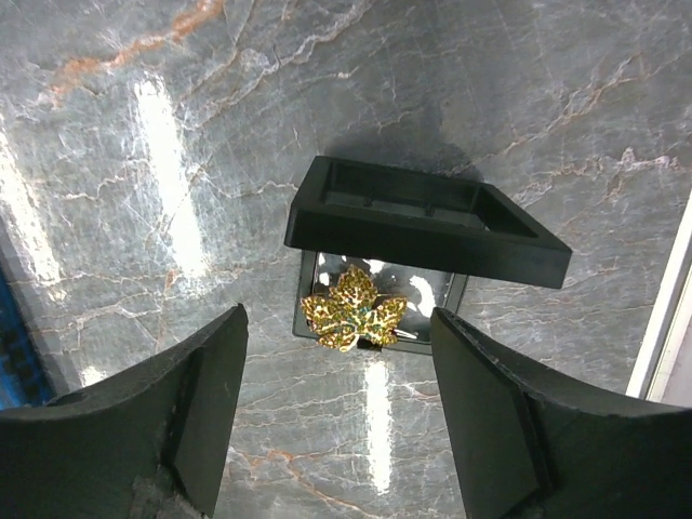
Which object lies further away from the lens, the point at column 560, row 425 or the point at column 317, row 170?
The point at column 317, row 170.
Which one is closer up, the point at column 244, row 180 or the point at column 426, row 48?
The point at column 426, row 48.
How far from the point at column 282, row 225 is the point at column 98, row 327?
Roughly 10.7 centimeters.
